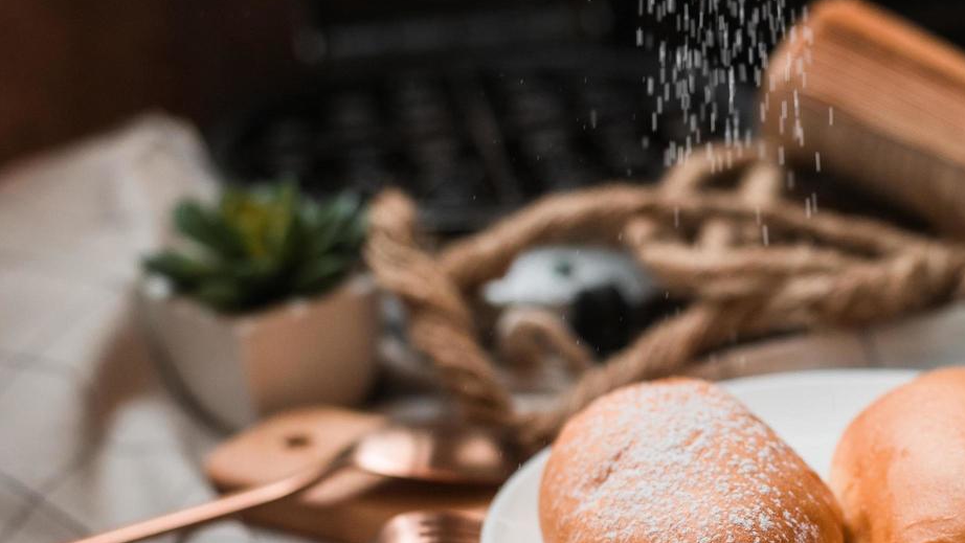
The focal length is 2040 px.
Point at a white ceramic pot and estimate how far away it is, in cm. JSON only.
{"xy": [265, 352], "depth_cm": 70.8}
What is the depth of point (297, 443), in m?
0.69
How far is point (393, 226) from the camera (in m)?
0.73
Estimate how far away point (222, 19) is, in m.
1.03
